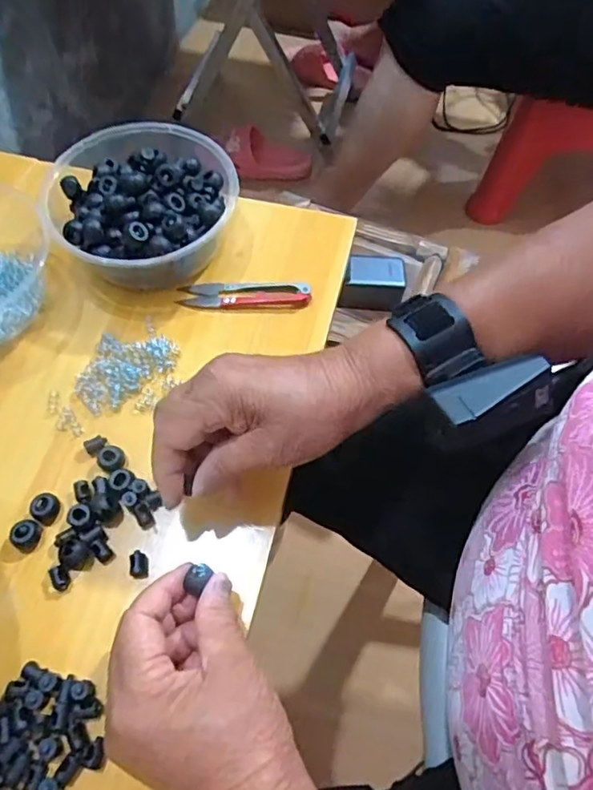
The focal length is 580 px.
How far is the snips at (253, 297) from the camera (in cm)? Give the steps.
Edges: (180, 299), (311, 299)
Physical size ≈ 10.2 cm
Apparent size = 311 − 180 = 131 px
Depth = focal length × physical size ÷ apparent size = 580 × 10.2 ÷ 131 = 45.2 cm
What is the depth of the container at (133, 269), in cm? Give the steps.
Edges: (41, 195), (239, 195)
Physical size ≈ 15.6 cm
Apparent size = 239 − 41 = 198 px
Depth = focal length × physical size ÷ apparent size = 580 × 15.6 ÷ 198 = 45.7 cm
